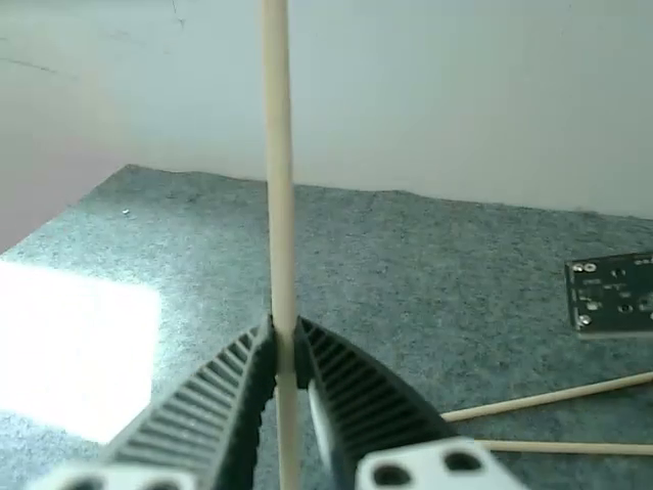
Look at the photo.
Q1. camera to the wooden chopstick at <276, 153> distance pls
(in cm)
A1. 10.9 centimeters

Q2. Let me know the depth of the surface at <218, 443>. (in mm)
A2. 81 millimeters

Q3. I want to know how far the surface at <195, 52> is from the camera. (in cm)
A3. 49.6 centimeters

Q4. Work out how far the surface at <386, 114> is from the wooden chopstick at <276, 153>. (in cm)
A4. 39.2 centimeters

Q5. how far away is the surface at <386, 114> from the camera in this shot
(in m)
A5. 0.477 meters

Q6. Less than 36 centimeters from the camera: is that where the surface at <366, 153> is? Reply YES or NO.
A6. NO

